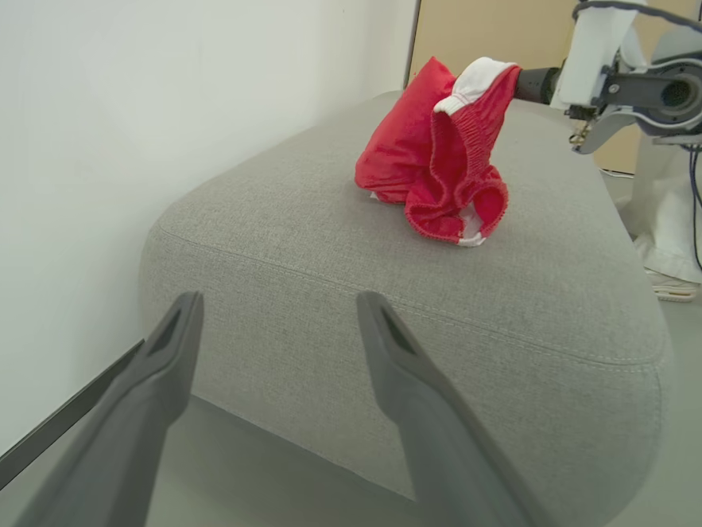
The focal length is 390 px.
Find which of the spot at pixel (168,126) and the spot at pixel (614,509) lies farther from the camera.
the spot at pixel (168,126)
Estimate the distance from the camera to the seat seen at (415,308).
0.33 m
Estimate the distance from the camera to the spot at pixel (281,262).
0.36 m
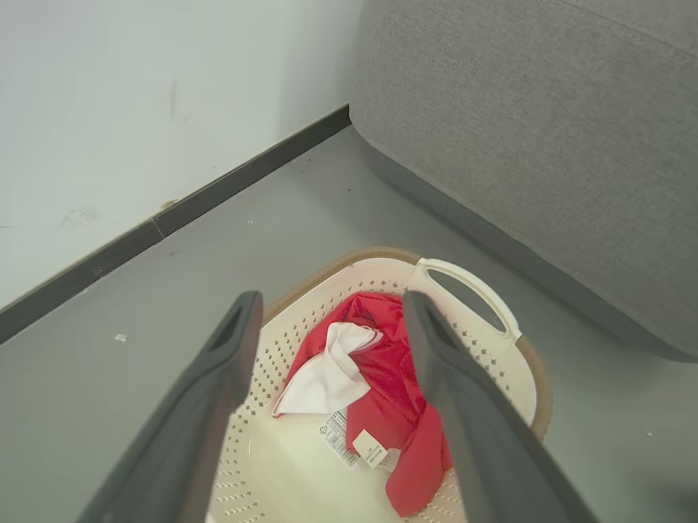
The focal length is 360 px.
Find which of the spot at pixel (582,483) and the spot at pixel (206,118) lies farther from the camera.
the spot at pixel (206,118)
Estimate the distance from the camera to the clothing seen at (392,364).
0.39 m
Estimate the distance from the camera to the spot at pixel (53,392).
0.40 m
